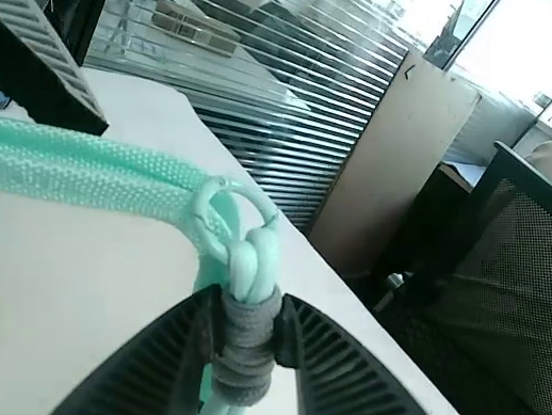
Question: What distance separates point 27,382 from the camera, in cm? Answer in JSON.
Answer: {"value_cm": 29.0}

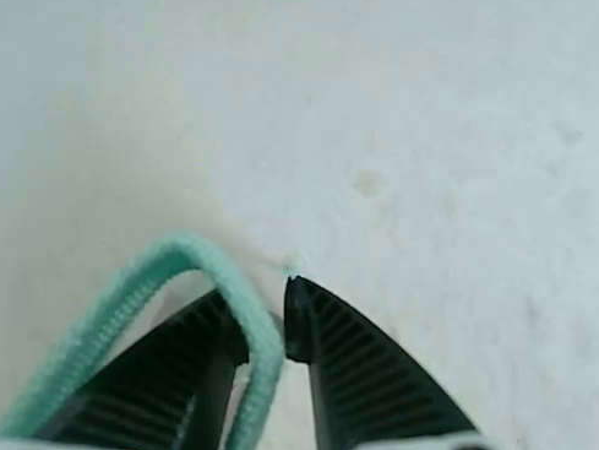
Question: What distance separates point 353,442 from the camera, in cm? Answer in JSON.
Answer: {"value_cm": 8.7}

